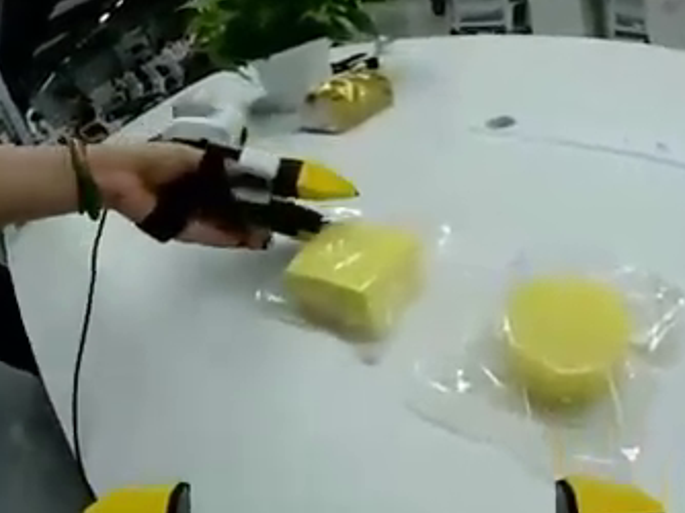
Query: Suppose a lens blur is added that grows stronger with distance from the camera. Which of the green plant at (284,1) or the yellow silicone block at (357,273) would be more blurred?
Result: the green plant
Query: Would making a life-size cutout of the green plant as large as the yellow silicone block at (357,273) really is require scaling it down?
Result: yes
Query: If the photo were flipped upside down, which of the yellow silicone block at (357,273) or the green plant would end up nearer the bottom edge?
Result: the green plant
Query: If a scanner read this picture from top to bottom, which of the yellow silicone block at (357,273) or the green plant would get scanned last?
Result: the yellow silicone block
